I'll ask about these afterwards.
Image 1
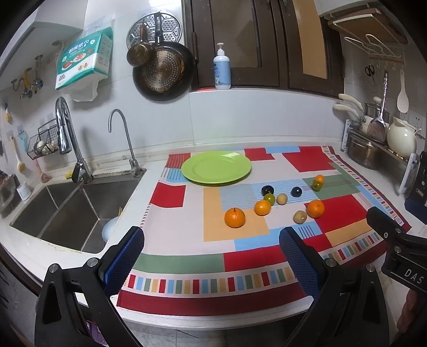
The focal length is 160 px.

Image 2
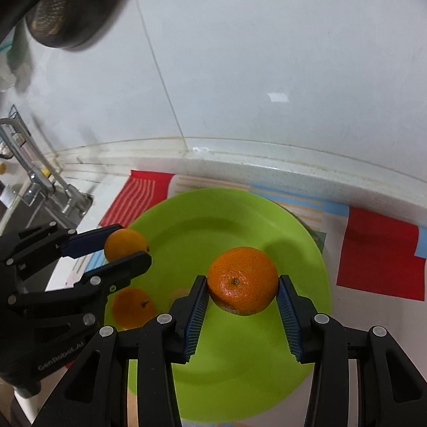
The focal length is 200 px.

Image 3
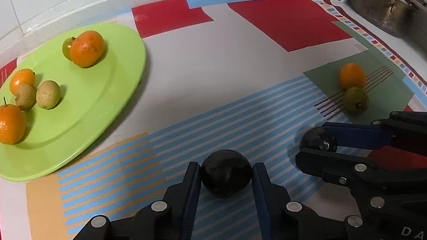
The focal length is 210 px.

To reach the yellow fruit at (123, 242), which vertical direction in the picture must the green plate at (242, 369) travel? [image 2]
Up

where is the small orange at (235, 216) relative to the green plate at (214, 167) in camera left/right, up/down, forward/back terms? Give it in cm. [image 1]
Right by 3.5 centimetres; down by 11.1 centimetres; back by 22.7 centimetres

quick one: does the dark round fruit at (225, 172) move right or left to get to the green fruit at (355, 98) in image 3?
Right

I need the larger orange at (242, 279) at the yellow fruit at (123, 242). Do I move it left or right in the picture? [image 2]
Left

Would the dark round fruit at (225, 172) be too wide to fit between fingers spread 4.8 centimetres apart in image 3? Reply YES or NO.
NO

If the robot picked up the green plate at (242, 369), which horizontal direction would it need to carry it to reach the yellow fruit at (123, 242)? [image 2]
Left

